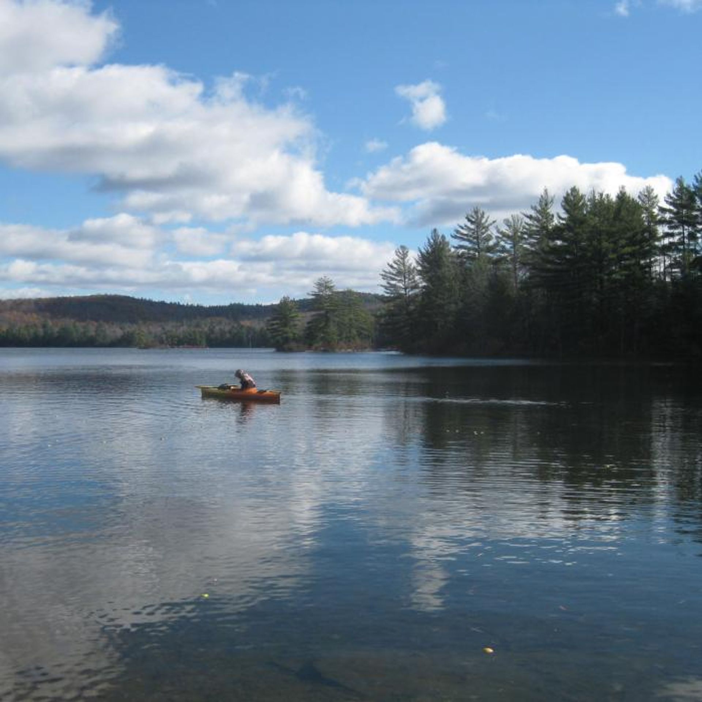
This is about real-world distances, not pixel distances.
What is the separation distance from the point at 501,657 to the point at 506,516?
6147 mm

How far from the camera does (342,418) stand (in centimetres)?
3080

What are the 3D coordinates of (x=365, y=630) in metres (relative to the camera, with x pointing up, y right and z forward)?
(-3.22, 0.17, 8.59)

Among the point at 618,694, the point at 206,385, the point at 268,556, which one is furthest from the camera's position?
the point at 206,385

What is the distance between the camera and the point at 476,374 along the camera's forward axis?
64.9 m

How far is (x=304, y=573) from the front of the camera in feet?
34.6

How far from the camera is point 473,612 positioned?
912cm

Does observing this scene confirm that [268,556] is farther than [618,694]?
Yes

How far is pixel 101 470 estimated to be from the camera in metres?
18.5

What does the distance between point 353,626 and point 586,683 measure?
8.67ft

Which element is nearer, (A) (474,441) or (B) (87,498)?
(B) (87,498)

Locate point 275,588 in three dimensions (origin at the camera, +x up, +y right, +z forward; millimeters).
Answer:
(-3169, -1001, 9930)

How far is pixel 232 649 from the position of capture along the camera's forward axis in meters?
8.13

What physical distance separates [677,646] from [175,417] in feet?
82.8

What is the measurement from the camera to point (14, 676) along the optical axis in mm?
7500

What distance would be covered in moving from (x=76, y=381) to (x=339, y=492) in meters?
44.5

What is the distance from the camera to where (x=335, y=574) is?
1050 cm

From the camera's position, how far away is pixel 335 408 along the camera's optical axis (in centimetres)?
3519

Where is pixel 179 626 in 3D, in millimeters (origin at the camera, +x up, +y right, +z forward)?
(-3227, -2009, 8742)

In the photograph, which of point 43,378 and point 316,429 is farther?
point 43,378

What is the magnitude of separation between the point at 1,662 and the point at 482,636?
520 cm

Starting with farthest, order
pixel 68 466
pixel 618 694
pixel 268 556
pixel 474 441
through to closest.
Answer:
pixel 474 441
pixel 68 466
pixel 268 556
pixel 618 694

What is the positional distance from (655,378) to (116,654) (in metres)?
53.0
